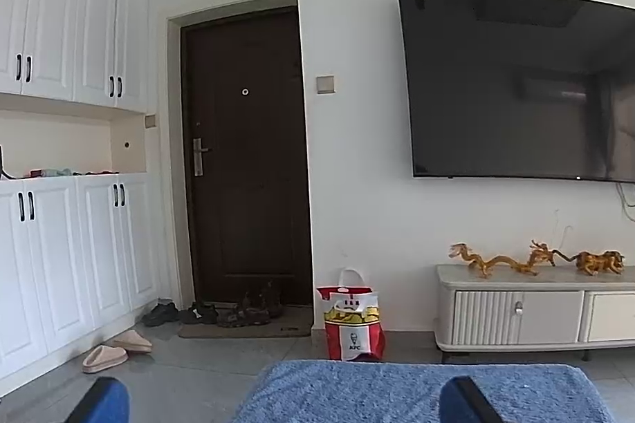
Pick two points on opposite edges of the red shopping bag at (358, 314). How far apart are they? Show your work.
True span ≈ 24.6 cm
Endpoints: (324, 320), (379, 311)
Span in pixels = sqrt((379 - 324)^2 + (320 - 311)^2) = 56 px
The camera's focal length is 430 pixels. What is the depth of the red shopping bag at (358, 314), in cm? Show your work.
Depth = focal length * true span / span in pixels = 430 * 24.6 / 56 = 188.9 cm
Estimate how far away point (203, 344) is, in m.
2.187
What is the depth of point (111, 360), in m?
1.904
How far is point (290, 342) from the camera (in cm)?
215.6
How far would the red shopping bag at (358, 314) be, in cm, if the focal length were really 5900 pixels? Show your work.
Depth = focal length * true span / span in pixels = 5900 * 24.6 / 56 = 2591.8 cm
